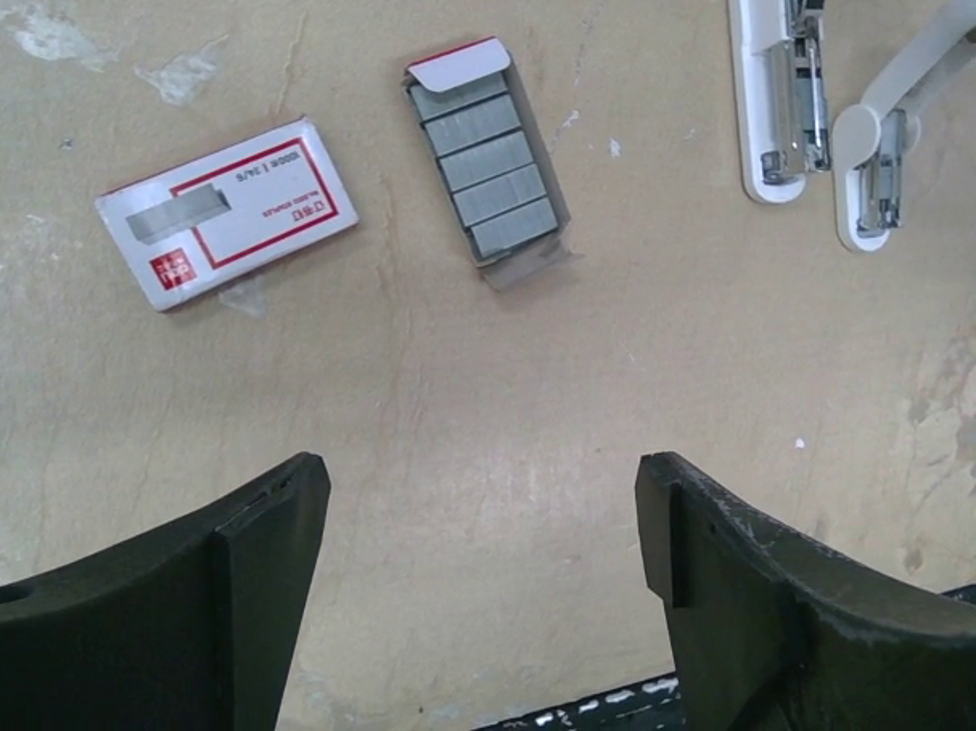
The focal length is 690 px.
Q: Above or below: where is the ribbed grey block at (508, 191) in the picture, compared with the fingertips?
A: Above.
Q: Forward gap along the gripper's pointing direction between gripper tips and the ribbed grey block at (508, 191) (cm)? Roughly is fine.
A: 13 centimetres.
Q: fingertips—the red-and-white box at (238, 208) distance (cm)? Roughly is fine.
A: 13 centimetres.
